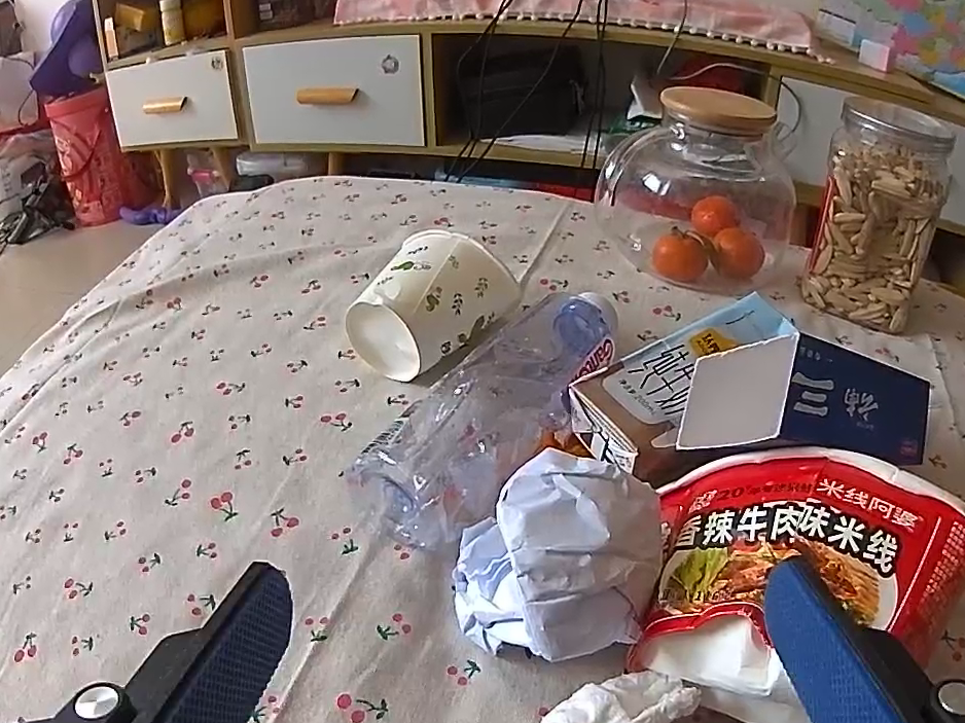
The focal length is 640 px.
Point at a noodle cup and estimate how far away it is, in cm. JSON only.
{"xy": [440, 291], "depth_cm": 33.9}
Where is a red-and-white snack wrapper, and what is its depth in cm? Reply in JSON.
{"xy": [892, 542], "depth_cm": 18.4}
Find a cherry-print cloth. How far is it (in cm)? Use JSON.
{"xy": [178, 430], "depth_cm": 32.2}
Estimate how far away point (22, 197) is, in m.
1.312
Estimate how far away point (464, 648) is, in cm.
23.8
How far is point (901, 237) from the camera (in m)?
0.375
